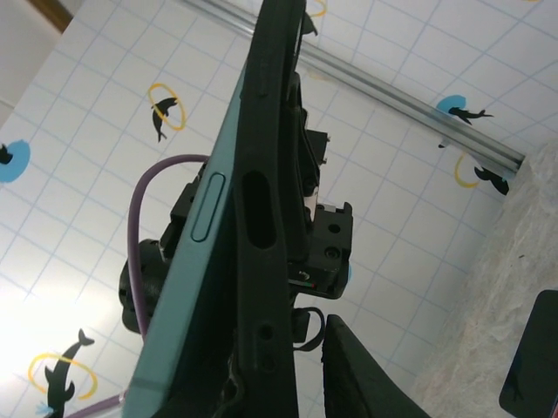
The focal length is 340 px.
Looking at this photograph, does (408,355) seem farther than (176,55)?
No

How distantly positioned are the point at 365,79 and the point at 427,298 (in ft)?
1.476

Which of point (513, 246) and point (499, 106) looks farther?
point (499, 106)

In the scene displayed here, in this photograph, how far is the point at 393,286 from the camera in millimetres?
666

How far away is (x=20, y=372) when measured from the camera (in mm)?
649

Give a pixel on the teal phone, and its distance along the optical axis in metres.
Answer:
[187,287], 0.069 metres

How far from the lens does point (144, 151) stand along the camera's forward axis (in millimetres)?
696

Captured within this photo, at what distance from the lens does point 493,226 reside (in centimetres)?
60.4

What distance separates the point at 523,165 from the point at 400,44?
314 millimetres

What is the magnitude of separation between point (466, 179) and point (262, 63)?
2.320 feet

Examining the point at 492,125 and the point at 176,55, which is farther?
the point at 176,55

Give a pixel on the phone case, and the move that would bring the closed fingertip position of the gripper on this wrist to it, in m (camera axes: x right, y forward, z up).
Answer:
(266,200), offset (-0.006, -0.016, 0.037)

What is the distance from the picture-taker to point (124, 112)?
0.703 m

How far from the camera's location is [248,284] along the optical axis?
0.072 m

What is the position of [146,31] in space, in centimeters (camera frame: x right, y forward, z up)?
(-28.9, 72.1, 37.9)

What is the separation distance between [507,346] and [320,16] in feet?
1.923

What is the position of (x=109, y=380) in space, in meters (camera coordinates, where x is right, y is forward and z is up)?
(-0.332, 0.648, -0.328)

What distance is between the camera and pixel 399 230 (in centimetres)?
67.9

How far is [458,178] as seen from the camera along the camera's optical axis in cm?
69.1
